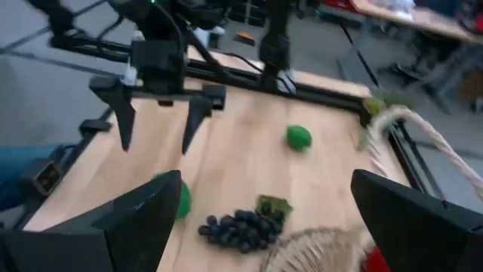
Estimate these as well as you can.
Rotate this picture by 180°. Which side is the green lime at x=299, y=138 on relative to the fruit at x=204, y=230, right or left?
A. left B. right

A

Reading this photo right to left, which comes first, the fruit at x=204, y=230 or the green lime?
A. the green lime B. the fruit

A

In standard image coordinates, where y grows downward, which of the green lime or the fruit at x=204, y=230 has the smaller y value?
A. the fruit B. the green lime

B

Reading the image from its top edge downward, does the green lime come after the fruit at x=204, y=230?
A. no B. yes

A

